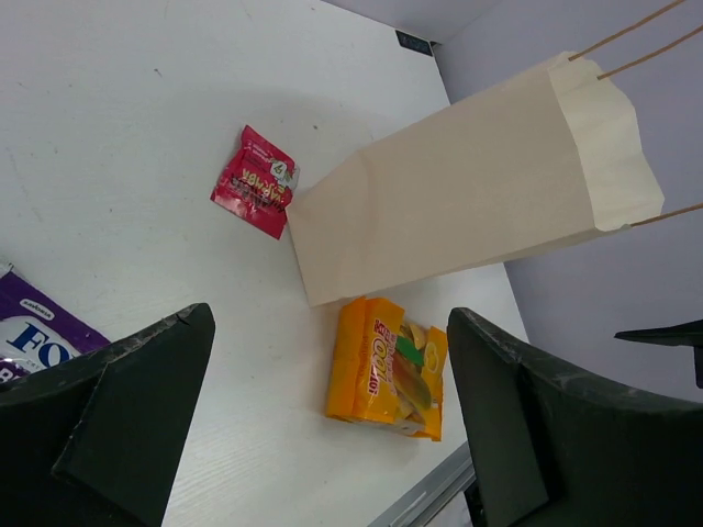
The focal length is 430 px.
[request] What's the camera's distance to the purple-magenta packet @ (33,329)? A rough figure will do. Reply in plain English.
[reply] From the lens, the purple-magenta packet @ (33,329) is about 299 mm away.
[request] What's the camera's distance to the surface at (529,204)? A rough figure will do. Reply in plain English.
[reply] From the lens, the surface at (529,204) is about 315 mm away.
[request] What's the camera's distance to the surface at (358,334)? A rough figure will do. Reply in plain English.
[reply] From the lens, the surface at (358,334) is about 467 mm away.
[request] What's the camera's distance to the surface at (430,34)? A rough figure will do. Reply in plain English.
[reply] From the lens, the surface at (430,34) is about 856 mm away.
